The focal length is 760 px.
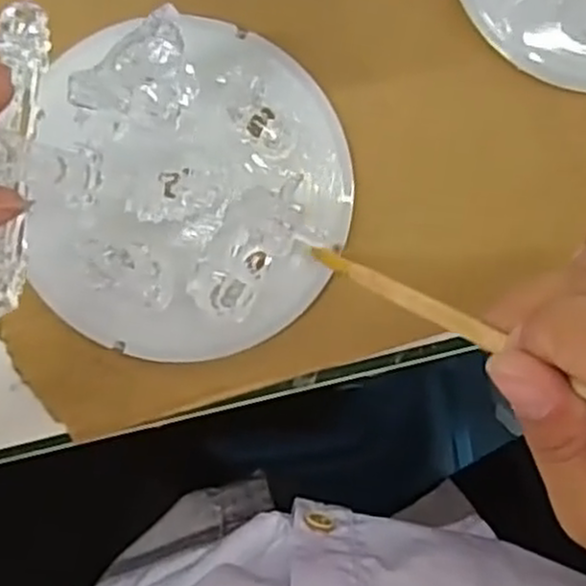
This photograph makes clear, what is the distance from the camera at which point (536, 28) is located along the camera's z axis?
0.29 metres

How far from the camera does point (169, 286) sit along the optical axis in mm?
302

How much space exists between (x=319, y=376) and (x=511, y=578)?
10.5cm

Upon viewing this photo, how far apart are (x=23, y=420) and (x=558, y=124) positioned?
0.24 m

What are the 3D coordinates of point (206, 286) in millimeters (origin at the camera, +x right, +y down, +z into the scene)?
(-31, -3, 291)

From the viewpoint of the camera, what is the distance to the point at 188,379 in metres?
0.32

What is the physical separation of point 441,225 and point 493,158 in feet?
0.11

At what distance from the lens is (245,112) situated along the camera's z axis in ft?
0.95

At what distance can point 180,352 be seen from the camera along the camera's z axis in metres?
0.31

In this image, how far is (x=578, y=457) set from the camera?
17.9 centimetres

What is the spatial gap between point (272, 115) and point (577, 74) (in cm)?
12.3

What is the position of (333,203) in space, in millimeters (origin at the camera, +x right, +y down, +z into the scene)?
(16, -35, 297)

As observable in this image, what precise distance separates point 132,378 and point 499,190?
165mm

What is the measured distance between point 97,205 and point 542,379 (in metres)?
0.19

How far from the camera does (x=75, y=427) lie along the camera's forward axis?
32.1 cm

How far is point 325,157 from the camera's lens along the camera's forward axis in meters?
0.30

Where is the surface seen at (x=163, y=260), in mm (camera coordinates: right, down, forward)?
(-48, -13, 298)

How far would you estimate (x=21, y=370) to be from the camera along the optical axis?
32.0 centimetres
